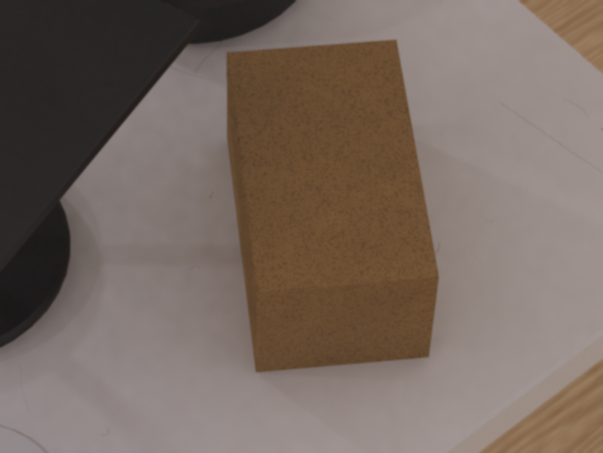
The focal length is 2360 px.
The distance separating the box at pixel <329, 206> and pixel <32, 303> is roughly 152 mm.
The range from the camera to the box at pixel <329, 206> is 1075 mm.
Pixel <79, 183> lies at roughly 1165 mm from the camera.
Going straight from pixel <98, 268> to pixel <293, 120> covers 122 mm.
